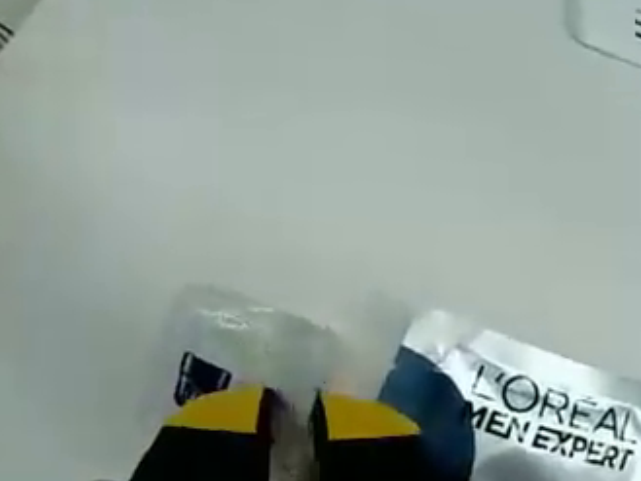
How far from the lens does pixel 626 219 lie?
0.12 metres

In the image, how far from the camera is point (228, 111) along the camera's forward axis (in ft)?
0.56

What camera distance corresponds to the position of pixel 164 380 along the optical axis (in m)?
0.14

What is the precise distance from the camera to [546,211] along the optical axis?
12.6 cm

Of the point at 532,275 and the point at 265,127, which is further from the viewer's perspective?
the point at 265,127

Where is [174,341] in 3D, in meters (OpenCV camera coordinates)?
(-0.053, 0.039, 0.144)

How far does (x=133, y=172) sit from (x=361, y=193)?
106 mm

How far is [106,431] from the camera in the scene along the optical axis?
13.8 centimetres

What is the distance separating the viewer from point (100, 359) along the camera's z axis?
0.15 metres

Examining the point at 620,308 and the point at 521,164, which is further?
the point at 521,164

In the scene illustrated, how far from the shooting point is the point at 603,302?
0.368ft

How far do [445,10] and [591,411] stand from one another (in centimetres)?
17.2

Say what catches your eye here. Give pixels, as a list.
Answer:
- clear sachet [246, 353]

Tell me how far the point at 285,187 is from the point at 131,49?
14.6 cm

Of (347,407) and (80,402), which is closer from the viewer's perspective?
(347,407)

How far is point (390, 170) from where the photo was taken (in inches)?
5.69

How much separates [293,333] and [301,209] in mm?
44

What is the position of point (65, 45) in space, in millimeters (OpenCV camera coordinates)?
(-186, -140, 234)
